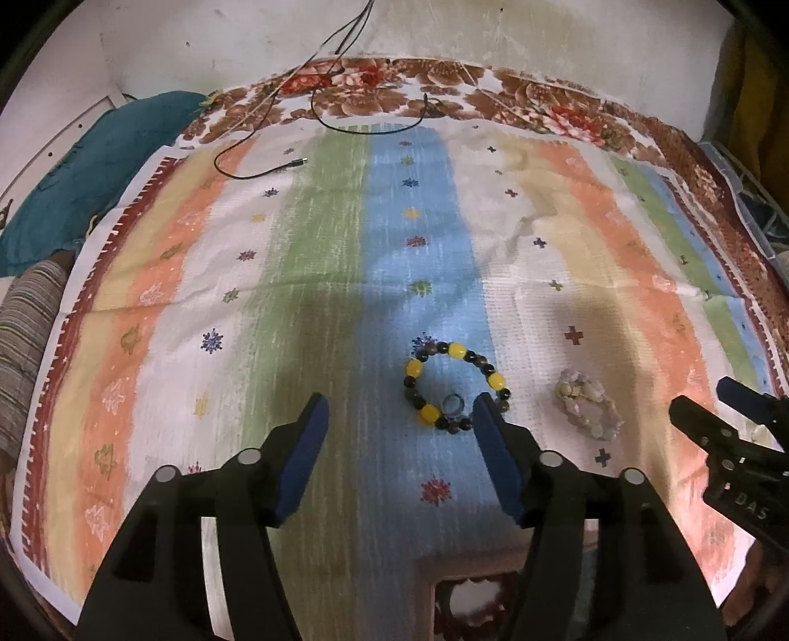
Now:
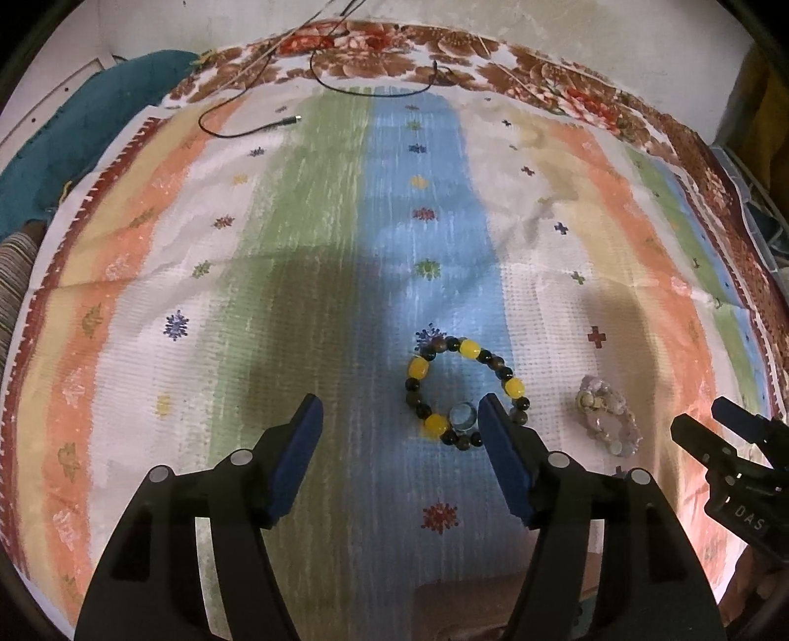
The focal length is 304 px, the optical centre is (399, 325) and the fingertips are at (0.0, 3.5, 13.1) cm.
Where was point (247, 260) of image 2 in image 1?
[270, 286]
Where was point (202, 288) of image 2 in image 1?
[233, 310]
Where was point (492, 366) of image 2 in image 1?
[477, 364]
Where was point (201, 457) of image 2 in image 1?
[234, 447]
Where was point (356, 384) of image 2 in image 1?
[363, 383]
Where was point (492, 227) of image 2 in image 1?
[476, 247]
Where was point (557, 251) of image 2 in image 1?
[535, 263]
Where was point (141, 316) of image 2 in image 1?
[179, 335]
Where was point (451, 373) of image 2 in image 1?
[442, 371]
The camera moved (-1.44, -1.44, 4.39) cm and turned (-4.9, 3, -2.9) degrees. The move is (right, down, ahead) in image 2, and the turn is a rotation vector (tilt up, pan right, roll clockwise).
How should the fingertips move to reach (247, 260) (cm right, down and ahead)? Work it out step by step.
Same point in image 1: (270, 286)
Lens distortion: too large to triangulate
Depth by eye ≈ 21.5 cm
Right of the camera ≈ -12.0 cm
Down from the camera ≈ -5.1 cm
Offset = (right, down, depth) − fingertips = (-12.0, -5.1, 21.5) − (0.0, 3.5, 13.1) = (-12.0, -8.6, 8.4) cm
Is that point where the fingertips would close? no
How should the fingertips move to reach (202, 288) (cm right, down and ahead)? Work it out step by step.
Same point in image 1: (233, 310)
Lens distortion: too large to triangulate
Depth by eye ≈ 19.9 cm
Right of the camera ≈ -15.3 cm
Down from the camera ≈ -2.9 cm
Offset = (right, down, depth) − fingertips = (-15.3, -2.9, 19.9) − (0.0, 3.5, 13.1) = (-15.3, -6.4, 6.8) cm
Is that point where the fingertips would close? no
